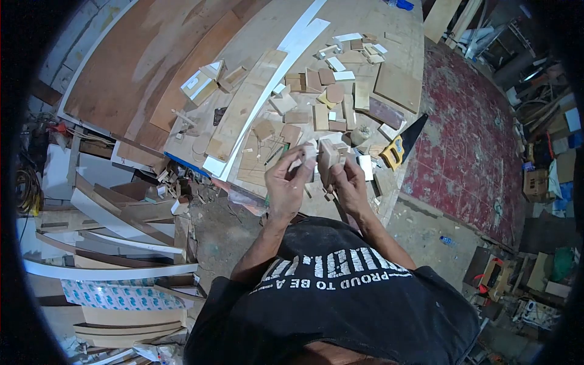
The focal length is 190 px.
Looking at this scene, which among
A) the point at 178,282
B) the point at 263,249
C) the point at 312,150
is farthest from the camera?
the point at 178,282

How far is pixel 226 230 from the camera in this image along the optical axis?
146.4cm

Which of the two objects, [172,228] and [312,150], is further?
[172,228]

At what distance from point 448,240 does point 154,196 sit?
2790mm

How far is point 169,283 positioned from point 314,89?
180.9cm

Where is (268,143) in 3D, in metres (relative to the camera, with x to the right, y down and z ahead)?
(-0.141, -0.186, 0.749)

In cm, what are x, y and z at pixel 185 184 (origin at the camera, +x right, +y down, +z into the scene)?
(-105.1, -3.9, 144.9)

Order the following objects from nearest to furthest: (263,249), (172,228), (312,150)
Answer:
(312,150), (263,249), (172,228)

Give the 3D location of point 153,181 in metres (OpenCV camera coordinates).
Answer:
(-1.255, -0.064, 1.212)

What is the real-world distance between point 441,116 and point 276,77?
5.398 ft

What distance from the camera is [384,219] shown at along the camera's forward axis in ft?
2.427

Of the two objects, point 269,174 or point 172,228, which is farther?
point 172,228

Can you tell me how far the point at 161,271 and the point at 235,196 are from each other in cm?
115.8

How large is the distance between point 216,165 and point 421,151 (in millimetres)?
1557

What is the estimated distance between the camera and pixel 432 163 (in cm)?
137.0

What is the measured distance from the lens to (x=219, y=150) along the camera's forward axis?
2.346 ft

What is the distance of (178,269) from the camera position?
127.2 centimetres

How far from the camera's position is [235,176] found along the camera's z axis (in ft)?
2.445

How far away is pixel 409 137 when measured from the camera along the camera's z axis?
748 millimetres

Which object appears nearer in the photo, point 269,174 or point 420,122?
point 269,174

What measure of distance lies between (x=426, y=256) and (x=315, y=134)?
5.358 ft

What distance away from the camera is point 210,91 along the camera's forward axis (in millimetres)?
725

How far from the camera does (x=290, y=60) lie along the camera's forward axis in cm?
75.2
